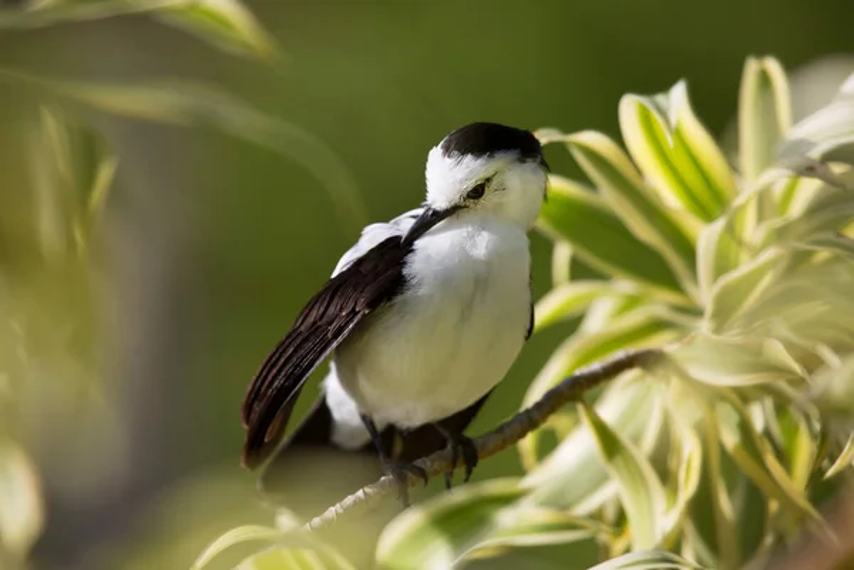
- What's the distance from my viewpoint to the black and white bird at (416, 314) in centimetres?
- 42.3 centimetres
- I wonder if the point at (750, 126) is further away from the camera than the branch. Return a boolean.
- true
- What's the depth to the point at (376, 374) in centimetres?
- 42.7 centimetres
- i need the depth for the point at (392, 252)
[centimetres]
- 42.2 centimetres
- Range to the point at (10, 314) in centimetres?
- 41.1 centimetres
